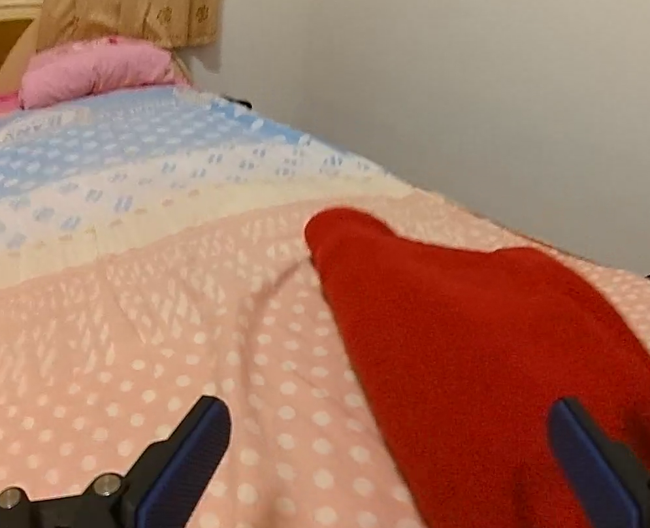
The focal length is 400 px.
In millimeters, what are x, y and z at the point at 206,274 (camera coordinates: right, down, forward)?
(-107, 8, 350)

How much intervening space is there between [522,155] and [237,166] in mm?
990

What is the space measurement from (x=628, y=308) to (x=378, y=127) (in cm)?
145.9

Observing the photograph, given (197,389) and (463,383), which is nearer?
(463,383)

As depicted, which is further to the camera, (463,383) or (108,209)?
(108,209)

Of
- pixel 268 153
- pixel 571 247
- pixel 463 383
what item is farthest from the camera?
pixel 571 247

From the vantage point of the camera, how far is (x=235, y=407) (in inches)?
8.91

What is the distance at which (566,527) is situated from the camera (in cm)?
13.0

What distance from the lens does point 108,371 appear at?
0.245 meters

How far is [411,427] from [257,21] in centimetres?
202.1

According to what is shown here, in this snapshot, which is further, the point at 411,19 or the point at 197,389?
the point at 411,19

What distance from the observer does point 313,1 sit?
169.9cm

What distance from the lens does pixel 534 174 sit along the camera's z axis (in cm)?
114.7

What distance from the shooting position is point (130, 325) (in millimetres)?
287

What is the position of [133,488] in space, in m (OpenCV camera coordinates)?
(-0.043, 0.046, 0.069)

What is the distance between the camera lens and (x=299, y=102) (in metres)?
2.029

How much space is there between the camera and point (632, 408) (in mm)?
178

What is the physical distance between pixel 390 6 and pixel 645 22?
3.256 feet

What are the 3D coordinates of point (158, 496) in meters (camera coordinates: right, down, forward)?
(-0.037, 0.047, 0.068)

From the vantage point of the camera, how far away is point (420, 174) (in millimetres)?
1547

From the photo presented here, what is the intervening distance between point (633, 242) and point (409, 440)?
1.141m

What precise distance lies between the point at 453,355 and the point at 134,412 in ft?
0.648

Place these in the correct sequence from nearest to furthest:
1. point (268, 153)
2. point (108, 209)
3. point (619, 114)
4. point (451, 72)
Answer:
point (108, 209) < point (268, 153) < point (619, 114) < point (451, 72)
